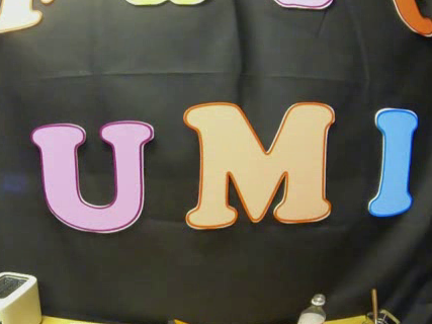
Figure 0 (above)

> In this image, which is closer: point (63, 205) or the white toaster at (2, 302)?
the white toaster at (2, 302)
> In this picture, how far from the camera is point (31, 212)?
71.2 cm
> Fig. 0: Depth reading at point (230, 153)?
71.8 cm
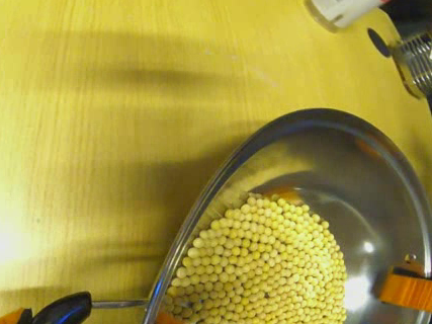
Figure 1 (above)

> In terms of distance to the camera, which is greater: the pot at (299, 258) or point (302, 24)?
point (302, 24)
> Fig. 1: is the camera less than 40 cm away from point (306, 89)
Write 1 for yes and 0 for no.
1
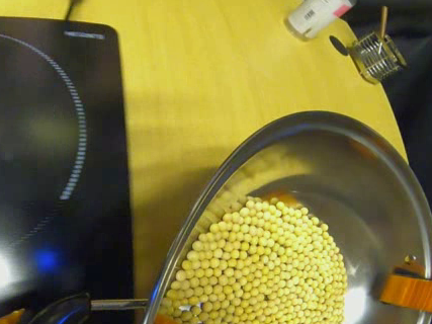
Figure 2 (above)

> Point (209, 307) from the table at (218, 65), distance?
31.4 cm
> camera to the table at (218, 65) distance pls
39.0 cm
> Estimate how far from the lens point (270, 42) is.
47.5 cm
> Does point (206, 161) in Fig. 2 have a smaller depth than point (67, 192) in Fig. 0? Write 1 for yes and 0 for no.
1
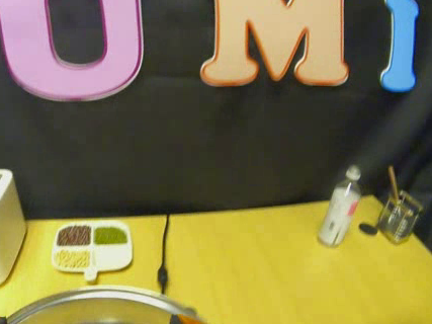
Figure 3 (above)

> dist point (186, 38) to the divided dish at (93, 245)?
47.4 cm
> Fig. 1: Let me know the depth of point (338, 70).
32.7 cm
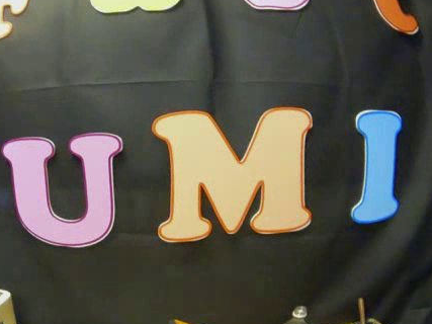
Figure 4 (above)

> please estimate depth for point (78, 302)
67.0 cm
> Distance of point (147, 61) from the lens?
69.6 cm
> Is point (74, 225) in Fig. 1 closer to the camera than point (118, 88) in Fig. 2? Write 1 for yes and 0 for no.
1
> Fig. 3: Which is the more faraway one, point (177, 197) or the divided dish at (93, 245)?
point (177, 197)
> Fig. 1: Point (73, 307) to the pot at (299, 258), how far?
16.7 cm
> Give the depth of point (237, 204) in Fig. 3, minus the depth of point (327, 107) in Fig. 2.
26.5 cm
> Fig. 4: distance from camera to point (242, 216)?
69.3 cm
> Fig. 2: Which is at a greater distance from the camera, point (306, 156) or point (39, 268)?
point (306, 156)
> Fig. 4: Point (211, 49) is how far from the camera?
70.6 cm
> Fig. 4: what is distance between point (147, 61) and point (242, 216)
44.0 cm
